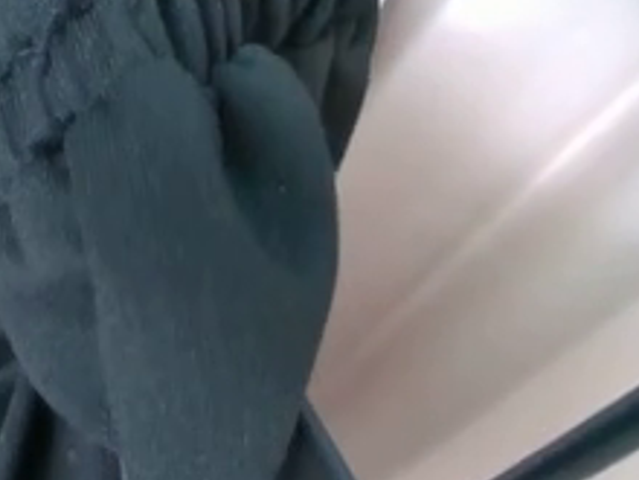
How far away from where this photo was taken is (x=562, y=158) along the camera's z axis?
66.1cm

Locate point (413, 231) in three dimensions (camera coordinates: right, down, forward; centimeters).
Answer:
(6.5, -0.5, 72.7)

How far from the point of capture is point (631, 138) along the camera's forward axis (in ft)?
2.035

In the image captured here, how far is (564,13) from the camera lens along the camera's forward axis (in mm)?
600

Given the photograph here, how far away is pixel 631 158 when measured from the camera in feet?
2.029

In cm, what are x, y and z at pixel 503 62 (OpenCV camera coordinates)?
(10.6, -10.6, 62.5)

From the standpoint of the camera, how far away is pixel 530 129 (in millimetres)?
658

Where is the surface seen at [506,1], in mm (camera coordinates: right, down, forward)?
(103, -136, 599)

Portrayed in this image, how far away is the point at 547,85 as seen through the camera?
2.083 feet

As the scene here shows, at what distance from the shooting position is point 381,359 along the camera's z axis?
806mm

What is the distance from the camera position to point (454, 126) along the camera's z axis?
659mm

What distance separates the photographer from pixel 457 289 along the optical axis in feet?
2.430
